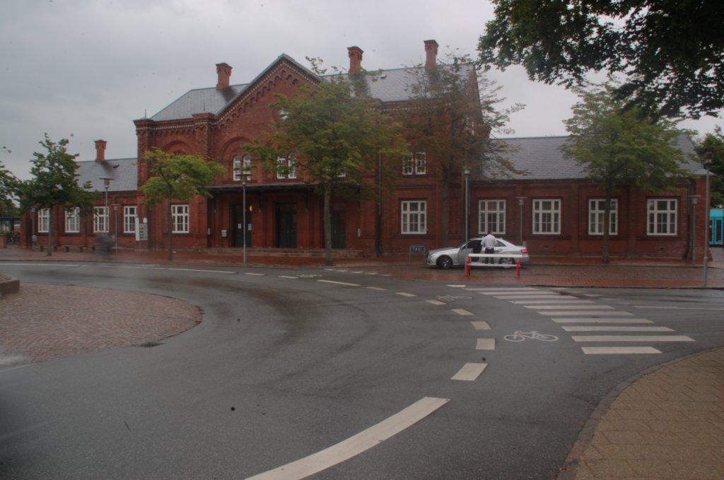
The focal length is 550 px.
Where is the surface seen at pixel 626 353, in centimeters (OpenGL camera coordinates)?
(379, -163, -786)

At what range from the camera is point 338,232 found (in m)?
36.0

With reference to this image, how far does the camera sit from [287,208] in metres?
37.2

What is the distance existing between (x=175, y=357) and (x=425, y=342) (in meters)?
3.75

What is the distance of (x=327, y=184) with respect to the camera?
2644 cm

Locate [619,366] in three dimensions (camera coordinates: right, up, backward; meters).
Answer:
(3.34, -1.64, -7.12)

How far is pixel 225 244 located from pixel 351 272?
18222mm

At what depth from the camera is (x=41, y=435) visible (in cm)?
457

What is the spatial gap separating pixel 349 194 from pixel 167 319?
18840mm

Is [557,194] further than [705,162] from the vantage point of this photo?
Yes

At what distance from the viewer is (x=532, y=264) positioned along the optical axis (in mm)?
27094

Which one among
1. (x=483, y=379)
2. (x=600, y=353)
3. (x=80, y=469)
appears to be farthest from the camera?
(x=600, y=353)

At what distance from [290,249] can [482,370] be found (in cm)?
2894

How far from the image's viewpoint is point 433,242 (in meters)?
33.8

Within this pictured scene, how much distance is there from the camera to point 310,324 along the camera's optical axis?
34.4 feet

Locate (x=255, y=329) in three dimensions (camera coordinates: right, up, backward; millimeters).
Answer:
(-1952, -1634, -10055)

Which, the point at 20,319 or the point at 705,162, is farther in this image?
the point at 705,162

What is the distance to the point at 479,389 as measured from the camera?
6.01 meters

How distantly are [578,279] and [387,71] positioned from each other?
82.9ft

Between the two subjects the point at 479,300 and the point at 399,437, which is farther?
the point at 479,300

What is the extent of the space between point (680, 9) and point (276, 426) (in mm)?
6824

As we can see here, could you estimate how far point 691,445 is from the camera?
4.21m

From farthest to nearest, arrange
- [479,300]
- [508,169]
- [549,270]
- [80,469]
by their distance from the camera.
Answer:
[508,169] > [549,270] > [479,300] > [80,469]
